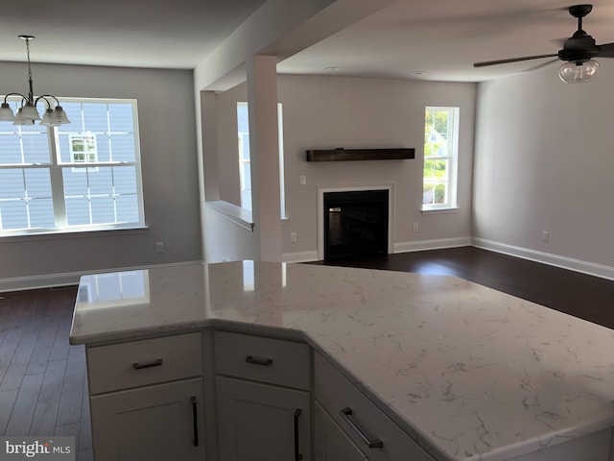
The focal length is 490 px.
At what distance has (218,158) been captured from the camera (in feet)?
18.8

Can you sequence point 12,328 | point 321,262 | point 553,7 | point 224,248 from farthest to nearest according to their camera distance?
point 321,262
point 224,248
point 12,328
point 553,7

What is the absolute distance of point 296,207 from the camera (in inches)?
247

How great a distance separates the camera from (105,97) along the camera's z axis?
544cm

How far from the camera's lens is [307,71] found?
5.86 metres

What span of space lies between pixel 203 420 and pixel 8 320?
3498mm

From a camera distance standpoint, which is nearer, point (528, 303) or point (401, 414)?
point (401, 414)

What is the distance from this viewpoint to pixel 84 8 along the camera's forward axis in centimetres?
329

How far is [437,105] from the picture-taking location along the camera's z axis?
6.88 m

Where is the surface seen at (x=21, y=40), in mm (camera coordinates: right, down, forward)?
(-2399, -1593, 4145)

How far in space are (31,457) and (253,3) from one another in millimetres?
2827

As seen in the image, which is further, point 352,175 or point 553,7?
point 352,175

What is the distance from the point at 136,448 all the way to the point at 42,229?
4526 mm

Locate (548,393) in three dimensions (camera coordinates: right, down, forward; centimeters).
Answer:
(55, 37, 111)

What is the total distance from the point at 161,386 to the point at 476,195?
642 cm

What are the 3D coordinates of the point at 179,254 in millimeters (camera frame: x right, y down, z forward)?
(-1560, 288, 6051)

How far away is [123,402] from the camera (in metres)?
1.63

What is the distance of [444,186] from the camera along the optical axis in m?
7.29

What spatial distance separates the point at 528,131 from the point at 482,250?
177 cm

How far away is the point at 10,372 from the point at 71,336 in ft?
7.26

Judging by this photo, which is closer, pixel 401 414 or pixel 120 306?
pixel 401 414

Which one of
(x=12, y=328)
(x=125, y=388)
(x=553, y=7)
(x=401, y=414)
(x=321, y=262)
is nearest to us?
(x=401, y=414)

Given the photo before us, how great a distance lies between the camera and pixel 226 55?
4.21 meters
